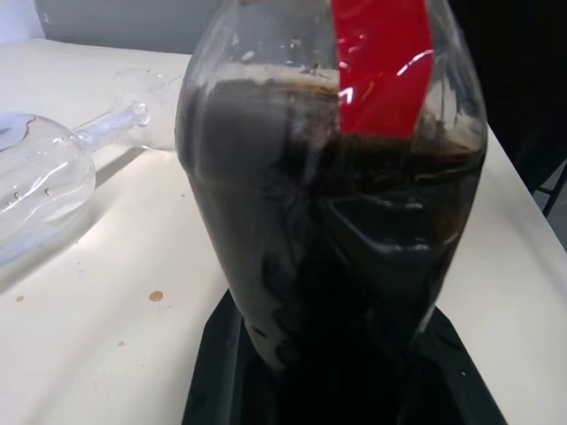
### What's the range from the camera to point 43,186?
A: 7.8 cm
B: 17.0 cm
B

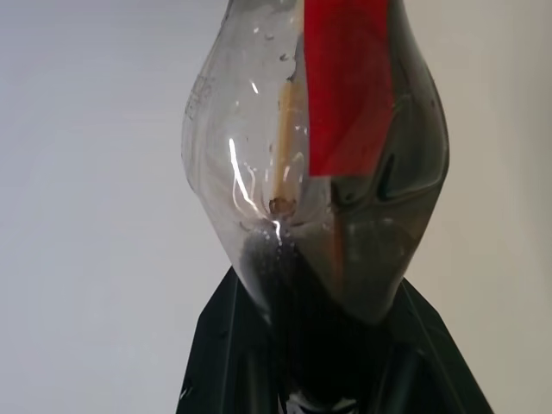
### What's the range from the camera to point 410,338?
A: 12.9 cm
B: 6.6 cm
B

